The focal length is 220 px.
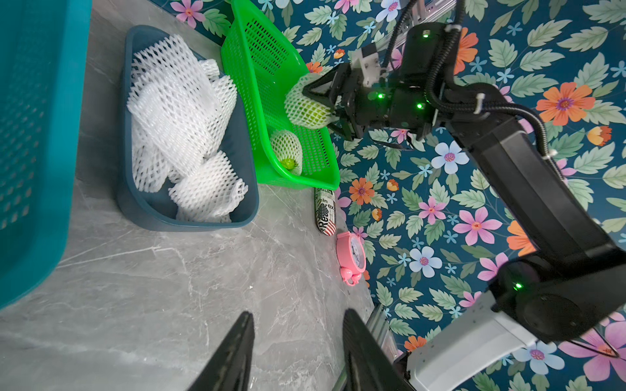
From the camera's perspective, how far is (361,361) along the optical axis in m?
0.066

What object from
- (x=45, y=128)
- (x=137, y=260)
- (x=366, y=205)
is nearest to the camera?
(x=45, y=128)

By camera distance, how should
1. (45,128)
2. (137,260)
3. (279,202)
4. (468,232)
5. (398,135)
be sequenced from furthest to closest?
(398,135), (468,232), (279,202), (137,260), (45,128)

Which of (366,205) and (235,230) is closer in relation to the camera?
(235,230)

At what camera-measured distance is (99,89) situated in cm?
25.9

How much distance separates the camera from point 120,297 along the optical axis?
8.42 inches

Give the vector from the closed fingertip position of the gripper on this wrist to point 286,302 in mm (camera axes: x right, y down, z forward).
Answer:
(-30, 128, 301)

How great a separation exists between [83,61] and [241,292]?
0.290 meters

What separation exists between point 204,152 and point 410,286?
27.43 inches

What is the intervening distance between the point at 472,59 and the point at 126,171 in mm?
778

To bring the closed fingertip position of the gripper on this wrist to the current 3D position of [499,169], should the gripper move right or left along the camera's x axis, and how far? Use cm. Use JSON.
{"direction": "right", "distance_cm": 24.5}

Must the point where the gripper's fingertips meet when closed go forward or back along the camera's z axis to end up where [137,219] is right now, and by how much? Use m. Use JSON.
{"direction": "forward", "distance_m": 0.132}

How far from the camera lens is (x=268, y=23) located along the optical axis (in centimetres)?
48.1

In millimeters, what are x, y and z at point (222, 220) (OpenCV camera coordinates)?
(-108, 30, 296)

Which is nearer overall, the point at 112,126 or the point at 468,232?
the point at 112,126

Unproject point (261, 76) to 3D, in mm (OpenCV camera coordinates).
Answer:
(-107, -292, 568)

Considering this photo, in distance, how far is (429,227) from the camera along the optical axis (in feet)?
2.141

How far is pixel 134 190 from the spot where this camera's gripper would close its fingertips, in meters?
0.190

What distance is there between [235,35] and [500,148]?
1.530 ft

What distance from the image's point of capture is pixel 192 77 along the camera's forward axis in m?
0.288

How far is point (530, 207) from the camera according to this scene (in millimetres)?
263

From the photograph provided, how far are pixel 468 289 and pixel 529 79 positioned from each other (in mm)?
519

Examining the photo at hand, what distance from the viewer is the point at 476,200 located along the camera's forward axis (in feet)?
1.933

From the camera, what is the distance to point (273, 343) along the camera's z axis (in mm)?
343

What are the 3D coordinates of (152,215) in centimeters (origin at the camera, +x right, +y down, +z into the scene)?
(-14.1, 1.6, 20.5)

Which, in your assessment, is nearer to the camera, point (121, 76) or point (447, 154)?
point (121, 76)
